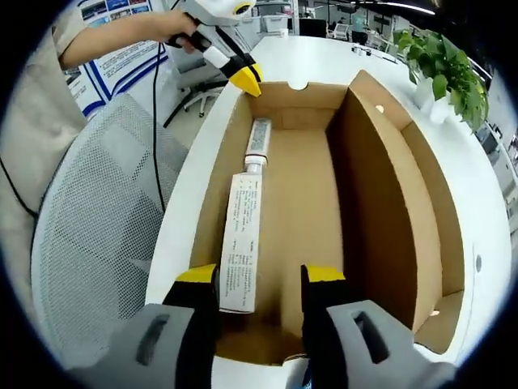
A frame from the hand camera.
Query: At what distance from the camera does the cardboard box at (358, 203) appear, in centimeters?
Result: 17.0
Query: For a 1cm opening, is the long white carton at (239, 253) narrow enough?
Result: No.
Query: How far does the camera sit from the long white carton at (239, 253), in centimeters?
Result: 11.9
